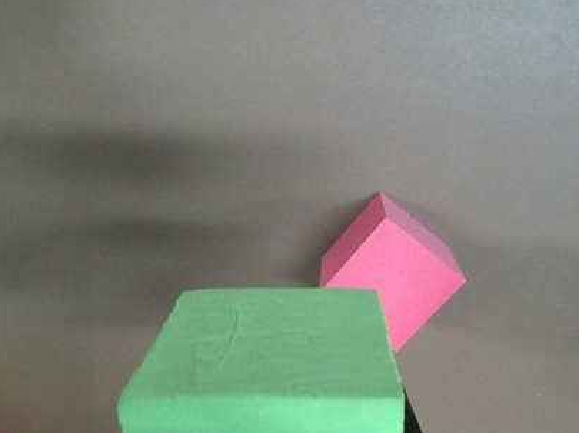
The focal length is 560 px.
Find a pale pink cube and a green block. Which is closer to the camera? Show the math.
Pale pink cube: pixel (388, 252), depth ≈ 30.8 cm
Green block: pixel (263, 402), depth ≈ 11.2 cm
Comparison: 11.2 < 30.8
Closer to the camera: green block
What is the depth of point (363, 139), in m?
0.352
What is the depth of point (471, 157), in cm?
35.1
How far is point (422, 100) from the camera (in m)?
0.344
